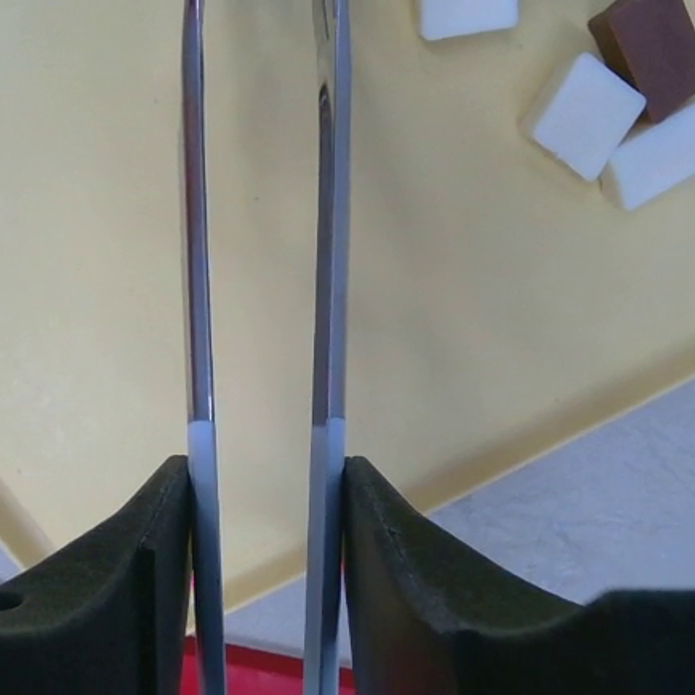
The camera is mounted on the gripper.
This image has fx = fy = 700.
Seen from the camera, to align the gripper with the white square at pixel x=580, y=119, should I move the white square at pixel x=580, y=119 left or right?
Left.
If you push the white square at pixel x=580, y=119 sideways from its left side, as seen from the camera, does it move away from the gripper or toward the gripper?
Away from the gripper.
